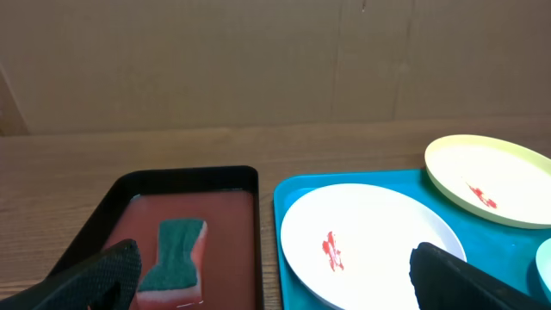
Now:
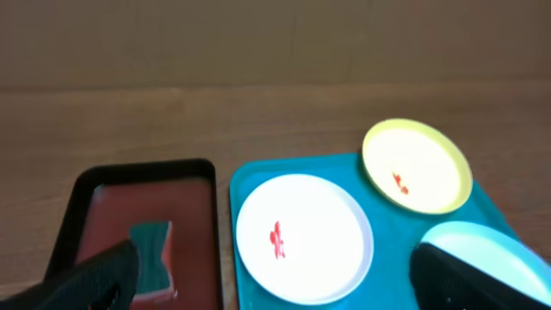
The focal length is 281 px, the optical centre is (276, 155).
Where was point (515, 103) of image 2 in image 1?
out of view
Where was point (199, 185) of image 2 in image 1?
[241, 197]
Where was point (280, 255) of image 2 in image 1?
[337, 266]
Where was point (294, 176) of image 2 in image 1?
[348, 185]
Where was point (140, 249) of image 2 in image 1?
[168, 245]
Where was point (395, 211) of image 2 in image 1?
[484, 225]
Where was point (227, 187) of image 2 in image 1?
[271, 199]
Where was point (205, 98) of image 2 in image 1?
[250, 133]
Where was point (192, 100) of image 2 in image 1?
[237, 134]
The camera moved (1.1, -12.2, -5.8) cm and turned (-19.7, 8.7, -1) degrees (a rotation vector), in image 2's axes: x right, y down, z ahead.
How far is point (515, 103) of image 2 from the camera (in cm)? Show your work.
Match in image 1: out of view, so can't triangulate
Depth by eye ≈ 67.4 cm
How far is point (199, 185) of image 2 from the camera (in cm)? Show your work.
Match in image 1: (241, 197)
Lens distortion: small
Without the rotation = (241, 197) rotated by (19.7, -8.7, 1) degrees = (196, 98)
Shift in y = 98 - 185 = -87 px
Pixels from centre = 98 - 155 = -57 px
Depth = (focal length × move down - pixels from centre × move ahead) / shift = (281 × (-12.2) - (-57) × (-5.8)) / (-87) = (-3428.2 - 330.6) / (-87) = -3758.8 / (-87) = 43.2 cm
